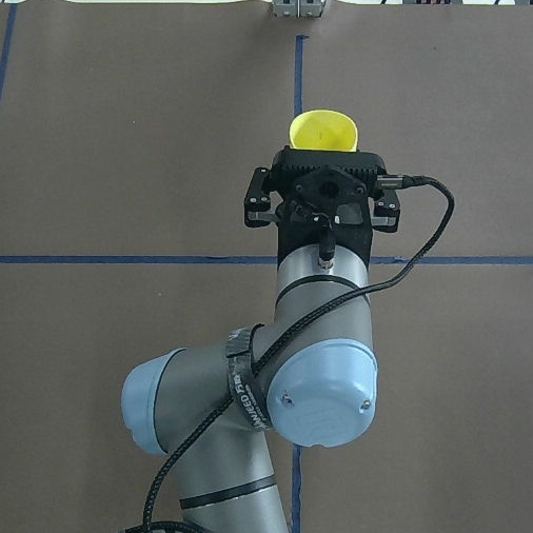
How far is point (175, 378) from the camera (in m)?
0.545
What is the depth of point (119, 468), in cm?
80.7
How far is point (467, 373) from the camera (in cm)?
85.0
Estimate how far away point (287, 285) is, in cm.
56.7
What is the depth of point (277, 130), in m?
0.968
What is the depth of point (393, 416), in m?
0.827
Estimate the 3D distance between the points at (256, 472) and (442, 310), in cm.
41.1
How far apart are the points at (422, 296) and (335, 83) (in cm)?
32.7
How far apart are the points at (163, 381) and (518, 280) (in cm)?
50.8
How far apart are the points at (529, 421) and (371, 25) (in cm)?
59.1
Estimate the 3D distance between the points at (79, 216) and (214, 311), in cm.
21.6
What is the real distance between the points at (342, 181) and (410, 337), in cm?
34.2
